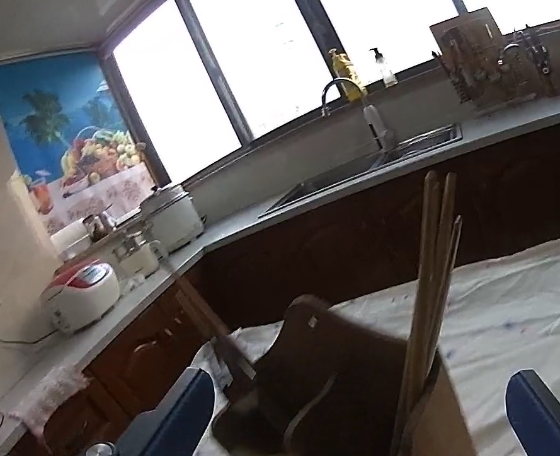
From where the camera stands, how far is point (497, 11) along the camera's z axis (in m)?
1.409

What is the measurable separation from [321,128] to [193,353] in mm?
1173

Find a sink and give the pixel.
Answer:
[381, 159]

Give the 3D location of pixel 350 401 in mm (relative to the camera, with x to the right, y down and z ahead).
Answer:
(41, 108, 221)

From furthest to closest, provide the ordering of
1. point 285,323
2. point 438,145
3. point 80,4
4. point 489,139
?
point 80,4 → point 438,145 → point 489,139 → point 285,323

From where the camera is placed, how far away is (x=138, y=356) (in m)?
1.182

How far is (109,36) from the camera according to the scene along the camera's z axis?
224.4 centimetres

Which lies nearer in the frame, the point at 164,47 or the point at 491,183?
the point at 491,183

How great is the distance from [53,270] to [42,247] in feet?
0.390

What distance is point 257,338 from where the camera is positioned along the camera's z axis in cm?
63.3

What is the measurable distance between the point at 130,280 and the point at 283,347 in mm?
1482

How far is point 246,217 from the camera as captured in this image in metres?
1.738

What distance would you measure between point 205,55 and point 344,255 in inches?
58.33

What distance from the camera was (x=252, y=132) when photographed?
2.173 meters

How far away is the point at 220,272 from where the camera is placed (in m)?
1.608

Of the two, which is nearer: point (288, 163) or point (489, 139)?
point (489, 139)

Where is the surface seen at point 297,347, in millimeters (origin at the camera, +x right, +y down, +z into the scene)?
(10, 77, 243)

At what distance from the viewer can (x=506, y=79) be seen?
1.227 metres
